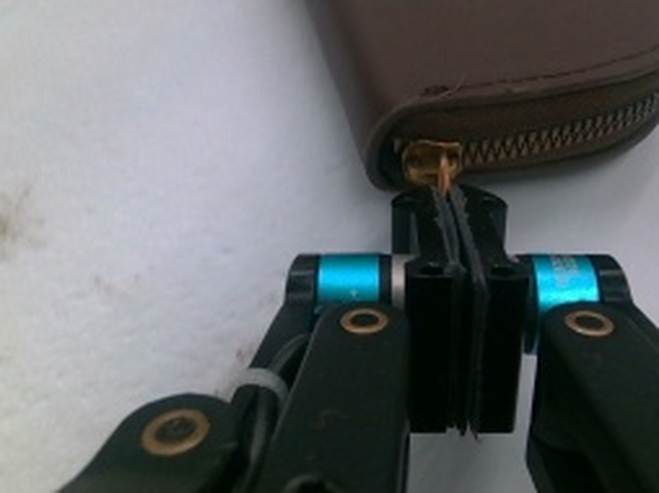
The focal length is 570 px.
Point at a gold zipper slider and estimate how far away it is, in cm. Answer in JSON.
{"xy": [429, 156], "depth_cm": 10.1}
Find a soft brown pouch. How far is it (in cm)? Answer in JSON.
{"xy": [509, 27], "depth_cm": 10.4}
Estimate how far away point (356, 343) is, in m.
0.070
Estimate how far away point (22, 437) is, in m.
0.104
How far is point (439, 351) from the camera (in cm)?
8.2
